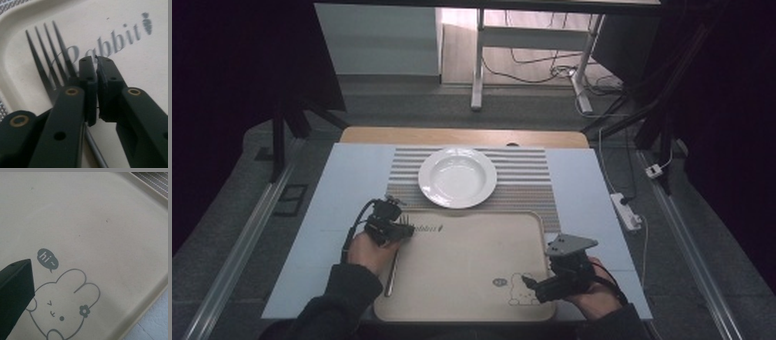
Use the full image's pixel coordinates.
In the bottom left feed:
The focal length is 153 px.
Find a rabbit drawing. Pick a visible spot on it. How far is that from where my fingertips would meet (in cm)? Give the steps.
Where the fingertips would meet: at (103, 264), depth ≈ 11.2 cm
Rabbit drawing: at (62, 305), depth ≈ 15.7 cm
Ahead = object depth - fingertip depth = 15.7 - 11.2 = 4.5 cm
Right of the fingertips ≈ -3.9 cm
Down from the fingertips ≈ 4.5 cm
Distance = sqrt(ahead^2 + right^2 + down^2) = sqrt(4.5^2 + (-3.9)^2 + 4.5^2) = 7.5 cm
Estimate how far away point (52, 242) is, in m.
0.189
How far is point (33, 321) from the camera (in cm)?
14.9
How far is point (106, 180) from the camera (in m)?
0.243
